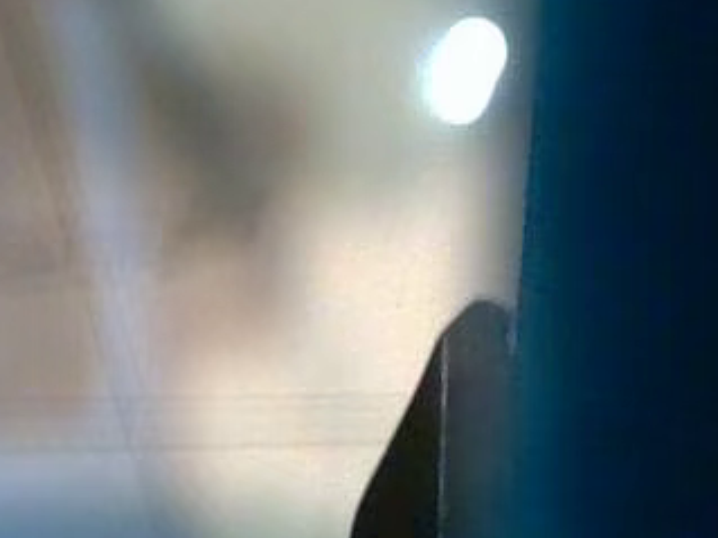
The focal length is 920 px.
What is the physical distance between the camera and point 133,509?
2.988 feet

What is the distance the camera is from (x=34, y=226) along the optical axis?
2.689 feet

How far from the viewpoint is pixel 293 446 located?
0.82 metres

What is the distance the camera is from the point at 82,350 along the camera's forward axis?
0.85m

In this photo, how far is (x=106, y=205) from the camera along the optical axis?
31.06 inches

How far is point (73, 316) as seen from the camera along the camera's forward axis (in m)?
0.84

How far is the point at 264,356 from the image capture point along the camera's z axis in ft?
2.60

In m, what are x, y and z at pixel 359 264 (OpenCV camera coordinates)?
(0.002, -0.004, 0.731)

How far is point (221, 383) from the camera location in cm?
81.8

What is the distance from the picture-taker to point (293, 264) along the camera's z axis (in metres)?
0.75
